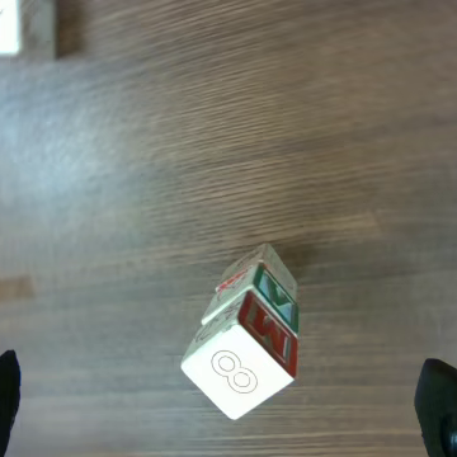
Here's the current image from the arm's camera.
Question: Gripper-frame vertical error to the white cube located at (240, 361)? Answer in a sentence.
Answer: Move the gripper 0.033 m down.

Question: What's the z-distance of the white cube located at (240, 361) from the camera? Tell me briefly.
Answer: Close to 0.146 m.

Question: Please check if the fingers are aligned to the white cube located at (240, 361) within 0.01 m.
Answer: No.

